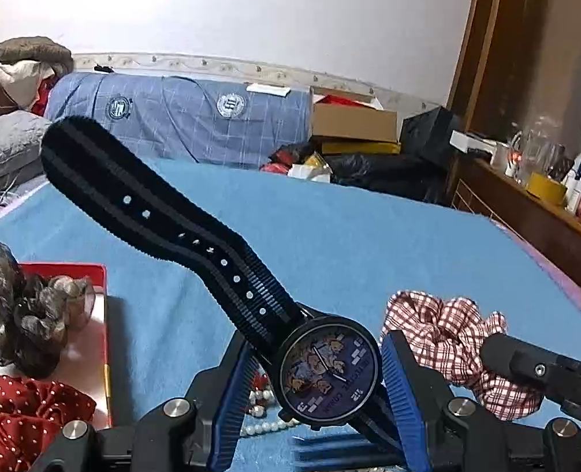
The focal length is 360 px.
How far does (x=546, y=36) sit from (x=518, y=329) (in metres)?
1.427

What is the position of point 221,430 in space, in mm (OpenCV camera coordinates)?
(-16, 43, 70)

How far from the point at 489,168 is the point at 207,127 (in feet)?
3.923

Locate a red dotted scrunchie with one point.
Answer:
(23,427)

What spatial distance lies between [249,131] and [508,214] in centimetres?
113.7

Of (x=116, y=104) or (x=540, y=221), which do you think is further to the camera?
(x=116, y=104)

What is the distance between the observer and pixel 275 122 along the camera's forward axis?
1563 mm

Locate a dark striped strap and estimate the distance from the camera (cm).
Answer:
(161, 217), 8.2 cm

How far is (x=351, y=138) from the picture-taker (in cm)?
132.8

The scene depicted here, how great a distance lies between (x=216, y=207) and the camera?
1.628ft

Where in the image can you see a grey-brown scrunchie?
[17,312]

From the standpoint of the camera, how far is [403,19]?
155.8cm

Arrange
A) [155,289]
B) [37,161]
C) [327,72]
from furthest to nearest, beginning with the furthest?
1. [327,72]
2. [37,161]
3. [155,289]

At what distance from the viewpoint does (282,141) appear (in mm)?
1569

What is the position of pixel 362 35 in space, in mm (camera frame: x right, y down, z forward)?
(359, -1057, 1620)

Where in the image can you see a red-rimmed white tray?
(107, 323)

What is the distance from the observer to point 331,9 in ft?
5.141

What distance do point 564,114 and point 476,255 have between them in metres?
0.912

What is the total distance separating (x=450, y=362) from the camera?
151 millimetres

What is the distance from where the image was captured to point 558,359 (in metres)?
0.105

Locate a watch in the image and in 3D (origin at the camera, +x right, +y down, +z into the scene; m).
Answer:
(329, 375), at (0.012, 0.043, 0.103)

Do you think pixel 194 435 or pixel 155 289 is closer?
pixel 194 435
